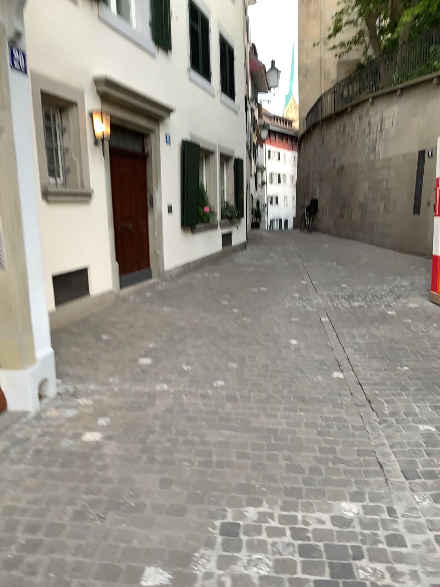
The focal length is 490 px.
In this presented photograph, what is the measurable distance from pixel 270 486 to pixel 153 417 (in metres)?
1.06

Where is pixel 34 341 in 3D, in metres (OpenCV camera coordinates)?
(-1.32, 0.35, 3.45)

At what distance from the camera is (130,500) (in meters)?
2.42

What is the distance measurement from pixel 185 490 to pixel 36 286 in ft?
5.92

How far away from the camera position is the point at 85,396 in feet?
11.9

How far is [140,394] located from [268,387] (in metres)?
0.99

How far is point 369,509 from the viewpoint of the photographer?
235cm

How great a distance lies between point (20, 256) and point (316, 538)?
2.48m

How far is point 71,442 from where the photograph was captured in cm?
295

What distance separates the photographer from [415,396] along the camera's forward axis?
3.60m

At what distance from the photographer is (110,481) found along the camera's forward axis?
101 inches

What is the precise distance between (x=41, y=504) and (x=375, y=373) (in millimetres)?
2784

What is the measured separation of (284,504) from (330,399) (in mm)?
1353

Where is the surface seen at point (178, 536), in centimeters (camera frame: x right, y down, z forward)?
(-19, 108, 217)

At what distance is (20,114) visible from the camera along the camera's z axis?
124 inches

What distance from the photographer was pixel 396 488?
8.22 feet

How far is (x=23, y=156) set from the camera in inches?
127

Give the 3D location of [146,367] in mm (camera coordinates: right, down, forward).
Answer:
(-645, 653, 4250)
